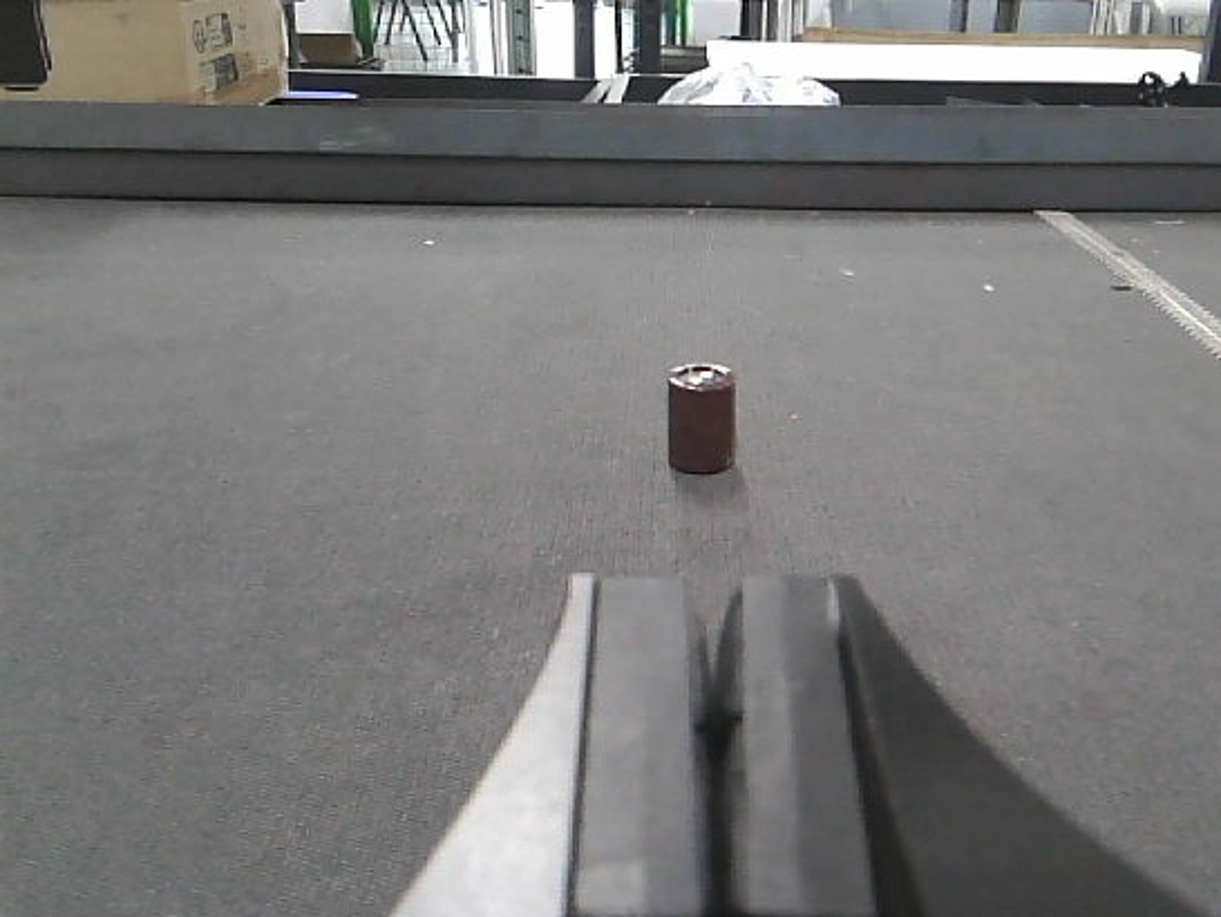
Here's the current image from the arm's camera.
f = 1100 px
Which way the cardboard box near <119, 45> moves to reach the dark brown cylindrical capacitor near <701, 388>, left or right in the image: right.
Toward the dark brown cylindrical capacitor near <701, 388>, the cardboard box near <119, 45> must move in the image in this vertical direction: down.
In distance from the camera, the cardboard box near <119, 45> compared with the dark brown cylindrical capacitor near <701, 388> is farther.
